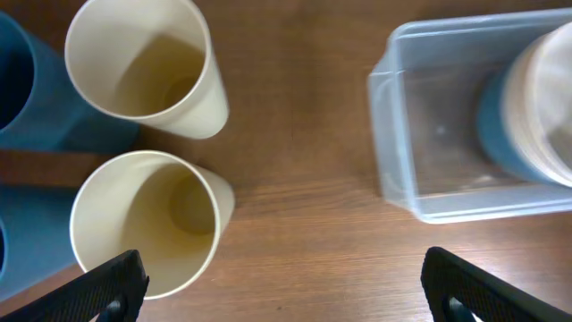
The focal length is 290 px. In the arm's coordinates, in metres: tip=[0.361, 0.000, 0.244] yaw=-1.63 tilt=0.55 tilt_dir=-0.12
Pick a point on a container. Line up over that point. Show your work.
Container: pixel (443, 182)
Going straight down, the gripper lands at: (277, 210)
Offset right in the image ≈ 0.207 m
Offset up in the image ≈ 0.035 m
Image right, in the arm's axes = (cos(yaw), sin(yaw)) = (cos(-1.63), sin(-1.63)) = (-0.059, -0.998)
Image up, in the arm's axes = (-sin(yaw), cos(yaw)) = (0.998, -0.059)
Move = offset right · image right + offset up · image up = 0.207 · (-0.059, -0.998) + 0.035 · (0.998, -0.059) = (0.023, -0.209) m
Goal = tip + move = (0.361, 0.000) + (0.023, -0.209) = (0.384, -0.209) m
Length of the move = √(0.023² + (-0.209)²) = 0.210 m
Lined up before the move (within 0.02 m)? 0.210 ≥ 0.02, so no
